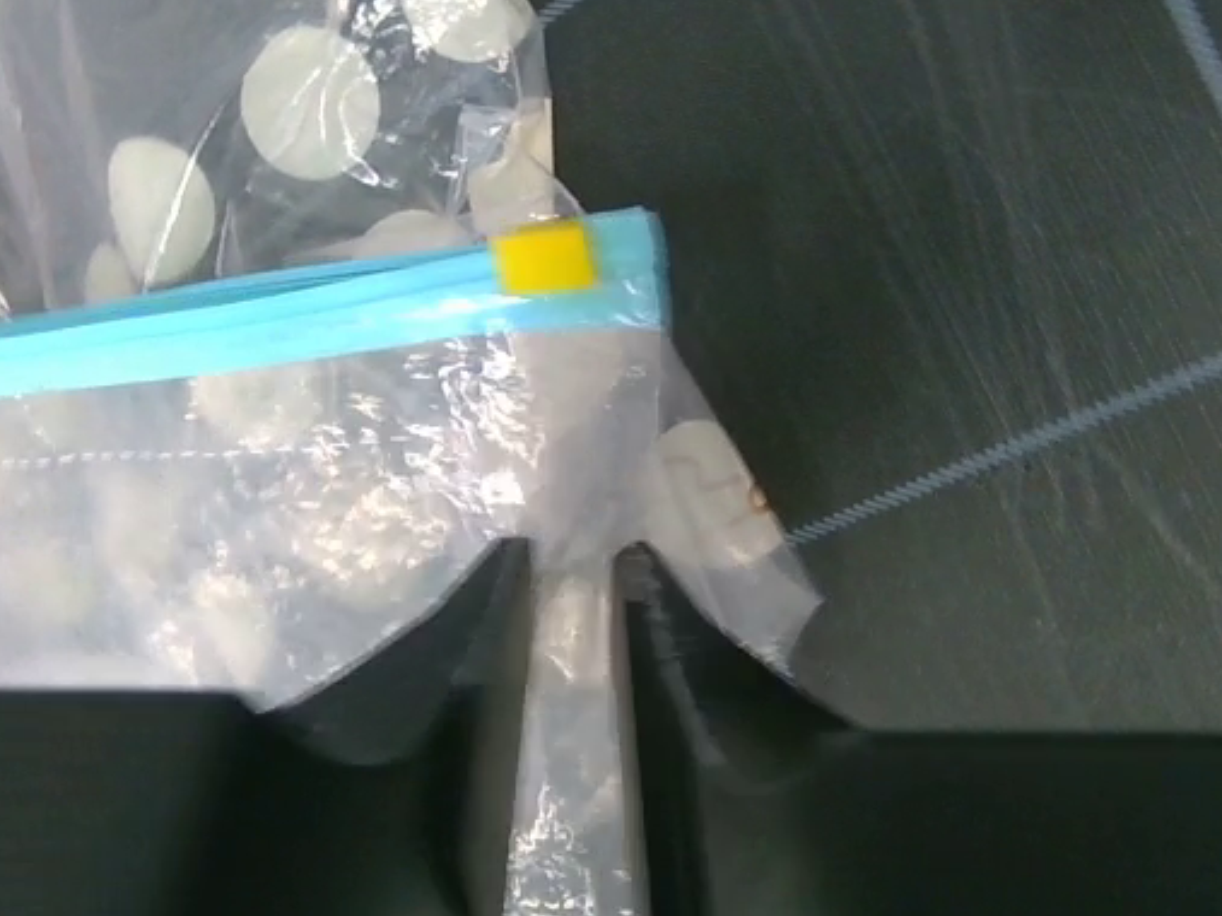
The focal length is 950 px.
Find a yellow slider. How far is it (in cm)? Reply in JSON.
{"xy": [543, 261], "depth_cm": 11.6}
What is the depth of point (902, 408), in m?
0.164
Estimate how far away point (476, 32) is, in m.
0.169
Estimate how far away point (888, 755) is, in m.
0.034
